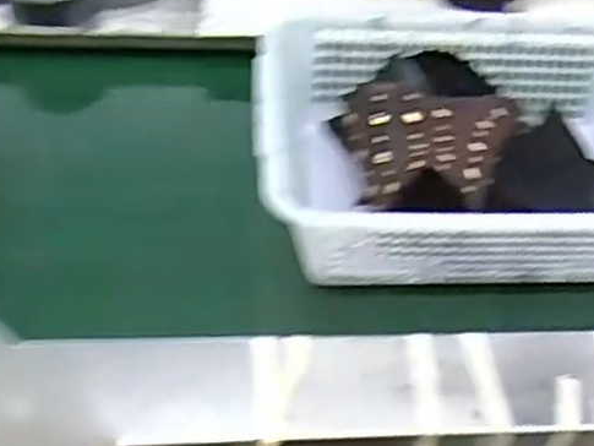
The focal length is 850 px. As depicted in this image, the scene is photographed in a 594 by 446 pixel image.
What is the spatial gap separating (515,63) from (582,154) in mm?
119

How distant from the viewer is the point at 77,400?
55.3 centimetres

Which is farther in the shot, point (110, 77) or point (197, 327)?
point (110, 77)

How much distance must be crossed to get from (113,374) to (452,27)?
0.48 metres

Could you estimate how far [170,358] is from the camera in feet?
1.99

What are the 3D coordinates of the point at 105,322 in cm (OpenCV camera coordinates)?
(-18.0, 9.4, 81.5)

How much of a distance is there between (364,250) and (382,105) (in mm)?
155

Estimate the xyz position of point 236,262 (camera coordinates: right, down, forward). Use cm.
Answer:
(-5.8, 3.9, 83.4)

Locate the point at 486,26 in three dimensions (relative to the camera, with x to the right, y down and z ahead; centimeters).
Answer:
(18.9, -19.6, 83.4)

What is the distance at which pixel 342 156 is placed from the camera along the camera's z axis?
2.776 feet

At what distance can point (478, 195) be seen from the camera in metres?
0.70

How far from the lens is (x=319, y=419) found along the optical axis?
22.66 inches

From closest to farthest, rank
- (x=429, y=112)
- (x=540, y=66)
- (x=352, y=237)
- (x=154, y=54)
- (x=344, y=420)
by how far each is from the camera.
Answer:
(x=344, y=420) → (x=352, y=237) → (x=429, y=112) → (x=540, y=66) → (x=154, y=54)

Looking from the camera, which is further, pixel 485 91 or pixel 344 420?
pixel 485 91

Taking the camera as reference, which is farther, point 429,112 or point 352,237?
point 429,112

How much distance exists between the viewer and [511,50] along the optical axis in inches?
33.09

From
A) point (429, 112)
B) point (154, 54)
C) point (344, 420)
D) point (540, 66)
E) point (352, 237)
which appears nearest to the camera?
point (344, 420)

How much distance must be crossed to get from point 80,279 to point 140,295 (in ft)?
0.19

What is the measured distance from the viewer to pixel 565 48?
0.84 m

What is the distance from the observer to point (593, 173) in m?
0.79

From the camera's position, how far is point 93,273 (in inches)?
32.09

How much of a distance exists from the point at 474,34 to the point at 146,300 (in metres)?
0.41

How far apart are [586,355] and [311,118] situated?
0.36 m
